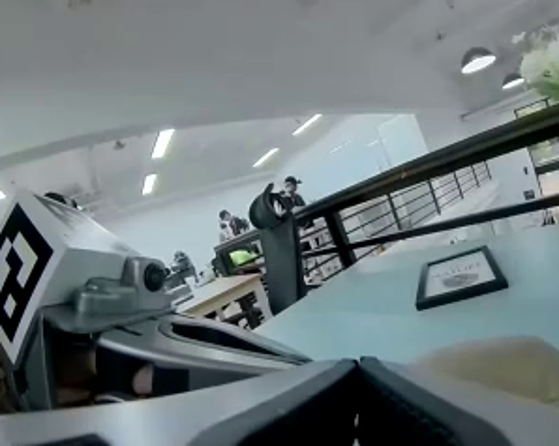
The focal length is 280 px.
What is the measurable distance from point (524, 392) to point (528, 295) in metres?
0.221

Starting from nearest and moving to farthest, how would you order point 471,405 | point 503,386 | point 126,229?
point 471,405, point 503,386, point 126,229

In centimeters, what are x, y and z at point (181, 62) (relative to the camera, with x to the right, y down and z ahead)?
(-102.2, -152.5, 261.6)

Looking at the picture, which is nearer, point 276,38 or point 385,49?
point 276,38

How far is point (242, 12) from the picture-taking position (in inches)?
108.14

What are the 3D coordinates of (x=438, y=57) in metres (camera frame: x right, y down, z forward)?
(2.459, -2.814, 3.761)

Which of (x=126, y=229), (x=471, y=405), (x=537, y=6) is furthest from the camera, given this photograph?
(x=126, y=229)

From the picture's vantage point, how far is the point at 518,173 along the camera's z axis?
14.766 ft

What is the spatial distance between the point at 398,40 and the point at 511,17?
1918mm

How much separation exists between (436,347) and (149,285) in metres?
0.321

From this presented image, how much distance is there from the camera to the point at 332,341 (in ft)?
1.486

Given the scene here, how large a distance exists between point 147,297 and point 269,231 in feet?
3.736

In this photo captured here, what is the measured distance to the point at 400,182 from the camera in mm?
879

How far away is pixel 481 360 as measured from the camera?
17.7 cm

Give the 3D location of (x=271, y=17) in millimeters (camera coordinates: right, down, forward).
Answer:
(-220, -2347, 2921)

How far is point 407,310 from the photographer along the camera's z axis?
0.433 metres

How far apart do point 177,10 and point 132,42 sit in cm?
53.9

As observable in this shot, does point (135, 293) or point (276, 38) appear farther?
point (276, 38)

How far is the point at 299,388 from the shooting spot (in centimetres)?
8.2

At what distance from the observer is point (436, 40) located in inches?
137.99

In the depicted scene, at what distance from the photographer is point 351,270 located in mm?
843

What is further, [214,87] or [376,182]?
[214,87]

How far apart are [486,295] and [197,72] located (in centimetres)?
309.6
